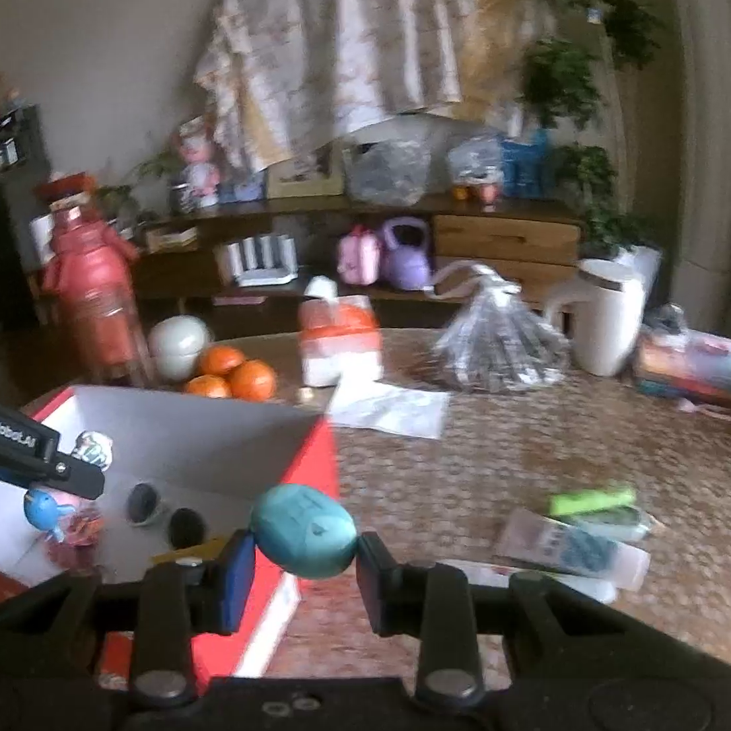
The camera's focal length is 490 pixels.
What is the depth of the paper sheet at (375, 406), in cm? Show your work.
Physical size ≈ 13.1 cm
Edge pixels: (332, 399), (444, 417)
Size in the image = √((444 - 332)² + (417 - 399)²) = 113 px
Depth = focal length · physical size / size in the image = 490 · 13.1 / 113 = 56.8 cm
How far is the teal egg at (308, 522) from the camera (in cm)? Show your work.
Physical size ≈ 2.4 cm
Edge pixels: (280, 567), (326, 496)
Size in the image = √((326 - 280)² + (567 - 496)²) = 85 px
Depth = focal length · physical size / size in the image = 490 · 2.4 / 85 = 13.8 cm
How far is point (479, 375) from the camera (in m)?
0.555
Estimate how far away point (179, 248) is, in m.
1.899
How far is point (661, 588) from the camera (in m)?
0.304
